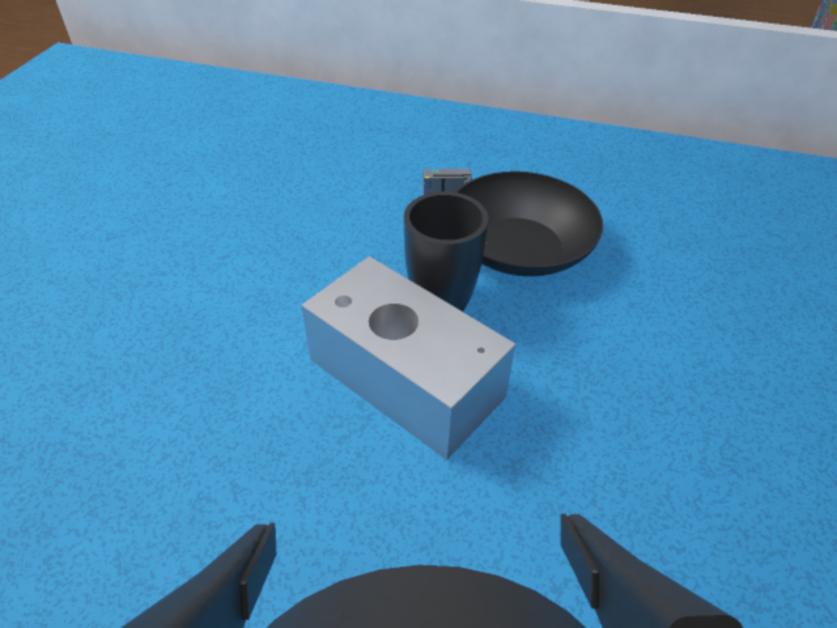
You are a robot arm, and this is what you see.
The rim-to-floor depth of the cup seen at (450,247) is 91 mm.
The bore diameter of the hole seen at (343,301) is 14 mm.
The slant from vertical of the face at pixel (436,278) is 3°.
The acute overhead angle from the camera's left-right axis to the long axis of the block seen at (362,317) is 40°.
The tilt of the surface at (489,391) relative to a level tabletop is 90°.
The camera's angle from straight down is 44°.
